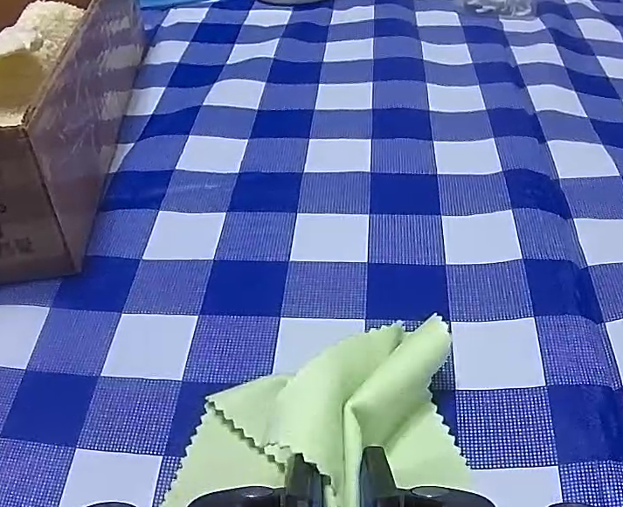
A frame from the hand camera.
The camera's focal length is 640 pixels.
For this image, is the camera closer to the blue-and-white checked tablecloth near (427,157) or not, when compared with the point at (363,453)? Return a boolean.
False

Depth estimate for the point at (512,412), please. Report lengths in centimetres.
About 18 centimetres

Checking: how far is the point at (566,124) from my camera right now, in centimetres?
About 30 centimetres

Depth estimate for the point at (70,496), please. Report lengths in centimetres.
About 17 centimetres

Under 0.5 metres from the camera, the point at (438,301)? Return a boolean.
True

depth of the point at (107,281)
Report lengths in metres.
About 0.23 metres

